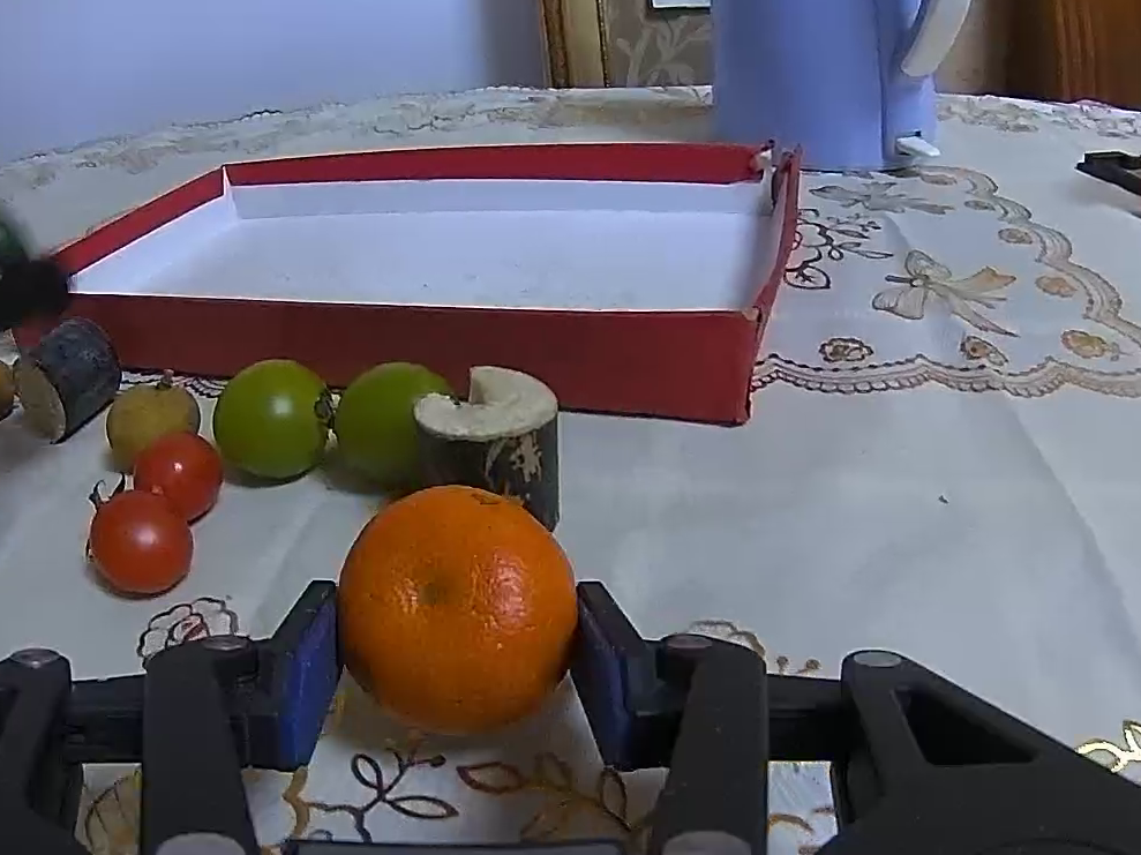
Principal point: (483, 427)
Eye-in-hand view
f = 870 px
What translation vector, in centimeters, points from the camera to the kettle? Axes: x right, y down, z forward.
(21.1, -20.3, 42.0)
